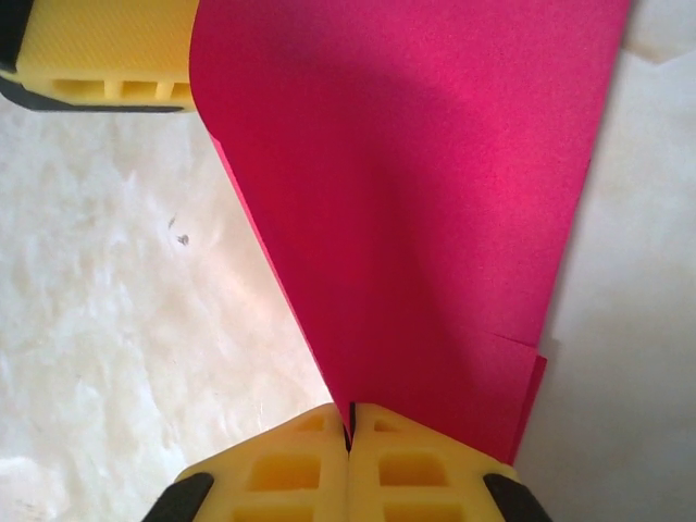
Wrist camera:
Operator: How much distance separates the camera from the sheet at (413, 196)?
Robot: ~92 millimeters.
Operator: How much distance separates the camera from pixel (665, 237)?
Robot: ~73 millimeters.
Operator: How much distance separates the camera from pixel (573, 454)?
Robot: ~77 millimeters.
